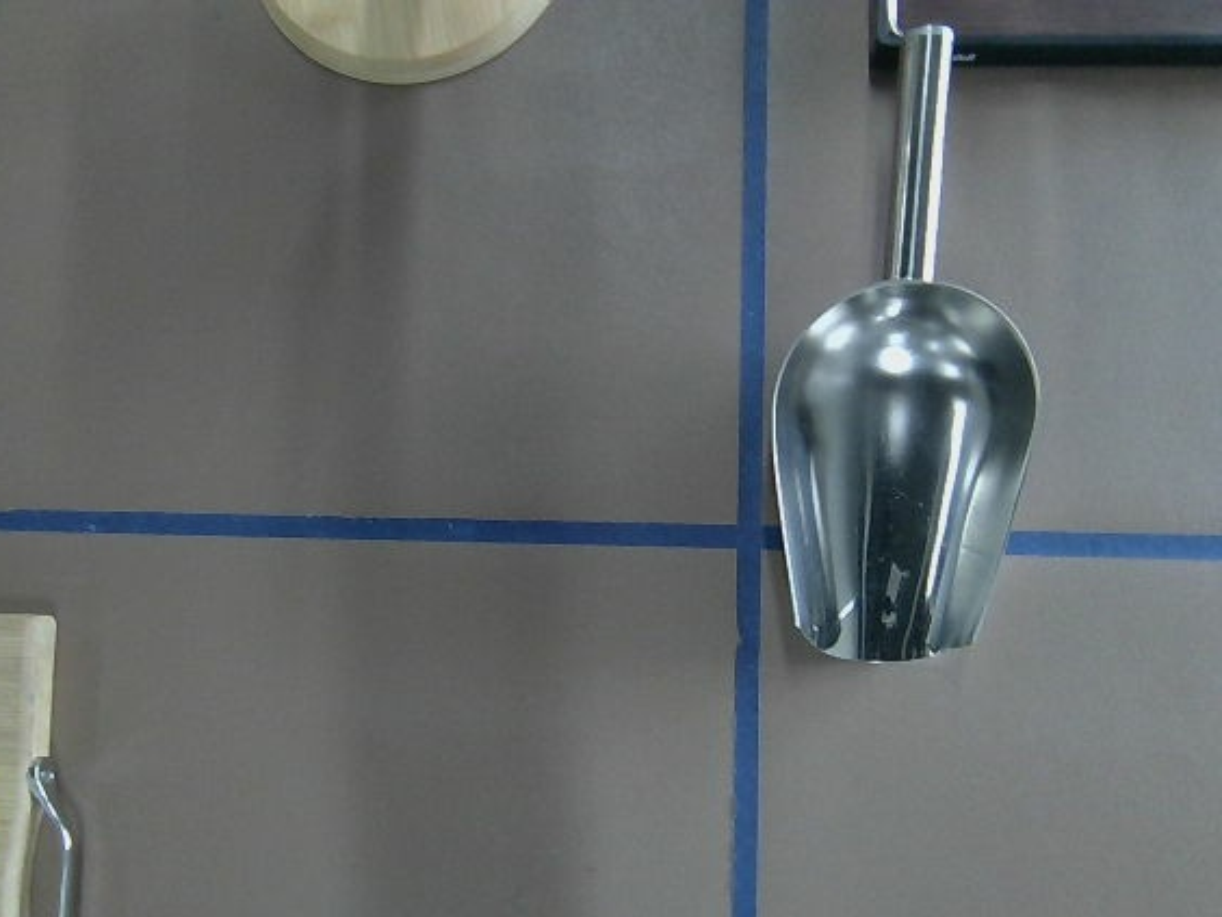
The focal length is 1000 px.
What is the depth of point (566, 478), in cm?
42.9
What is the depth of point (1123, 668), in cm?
40.0
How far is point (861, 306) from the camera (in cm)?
37.8
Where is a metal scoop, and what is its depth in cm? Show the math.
Position in the image: (906, 395)
Endpoints: (810, 326), (1033, 369)
Span in the image = sqrt((1033 - 810)^2 + (369 - 326)^2) = 227 px
Physical span ≈ 8.2 cm
Distance = focal length * physical span / span in the image = 1000 * 8.2 / 227 = 36.1 cm
